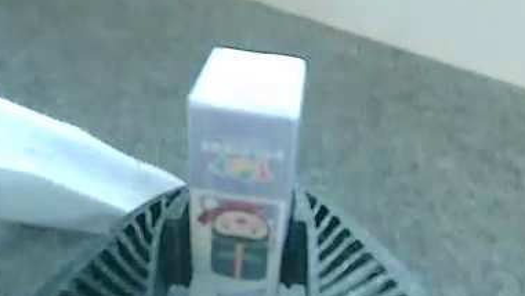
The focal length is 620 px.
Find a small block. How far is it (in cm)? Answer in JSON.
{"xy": [245, 194], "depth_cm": 11.0}
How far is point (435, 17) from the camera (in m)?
0.472
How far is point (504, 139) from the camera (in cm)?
40.6
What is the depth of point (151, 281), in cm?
9.8
